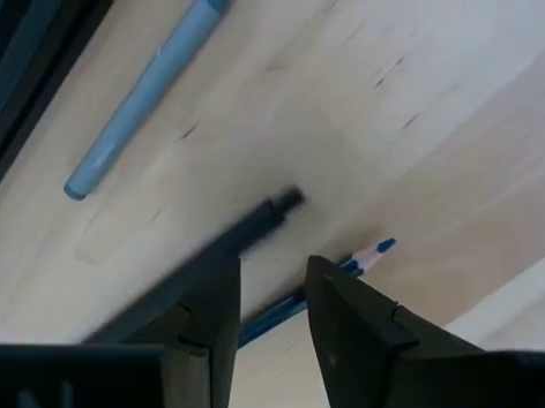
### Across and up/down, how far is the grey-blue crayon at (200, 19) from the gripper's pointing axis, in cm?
left 2.1 cm, then up 7.0 cm

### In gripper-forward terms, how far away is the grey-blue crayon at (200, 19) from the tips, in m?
0.019 m

